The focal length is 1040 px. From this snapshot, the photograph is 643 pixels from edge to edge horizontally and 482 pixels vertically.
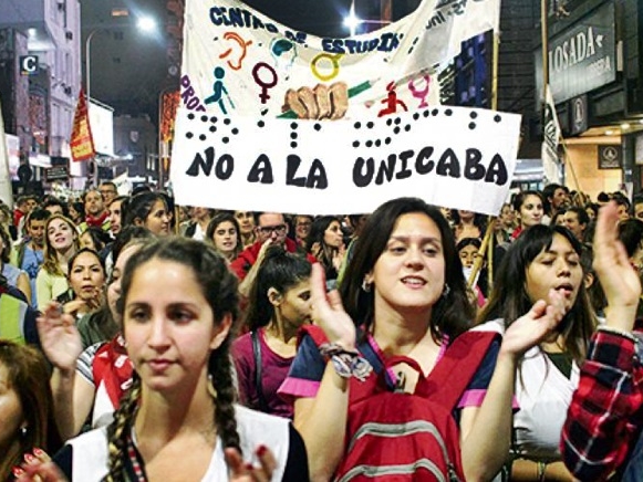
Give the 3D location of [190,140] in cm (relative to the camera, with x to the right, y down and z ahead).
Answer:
(-89, -68, 707)

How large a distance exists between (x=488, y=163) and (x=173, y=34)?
159ft

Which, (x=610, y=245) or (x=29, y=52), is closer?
(x=610, y=245)

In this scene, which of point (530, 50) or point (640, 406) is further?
point (530, 50)

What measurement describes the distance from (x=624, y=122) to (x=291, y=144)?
16.4 m

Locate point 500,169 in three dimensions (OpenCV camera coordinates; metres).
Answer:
(1.09, -0.44, 6.35)

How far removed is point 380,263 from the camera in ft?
13.0

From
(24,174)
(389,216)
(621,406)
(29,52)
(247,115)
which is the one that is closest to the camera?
(621,406)

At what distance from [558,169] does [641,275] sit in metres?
8.84

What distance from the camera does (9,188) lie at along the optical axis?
38.9 feet

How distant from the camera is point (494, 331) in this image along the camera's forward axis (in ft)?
13.3

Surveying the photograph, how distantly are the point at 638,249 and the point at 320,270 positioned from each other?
485cm

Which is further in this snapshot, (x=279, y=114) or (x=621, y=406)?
(x=279, y=114)

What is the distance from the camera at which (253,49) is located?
25.8 ft

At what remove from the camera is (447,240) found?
406 cm

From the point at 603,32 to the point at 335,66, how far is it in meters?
15.5

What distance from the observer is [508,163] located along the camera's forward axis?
6.39 metres

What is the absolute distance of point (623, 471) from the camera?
290cm

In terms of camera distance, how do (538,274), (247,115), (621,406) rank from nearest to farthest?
(621,406), (538,274), (247,115)

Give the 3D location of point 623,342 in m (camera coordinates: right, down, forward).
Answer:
(0.86, 0.29, 2.96)

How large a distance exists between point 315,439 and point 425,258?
0.94 m

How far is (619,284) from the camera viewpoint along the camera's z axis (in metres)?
3.09

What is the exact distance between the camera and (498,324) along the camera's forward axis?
4.57 meters
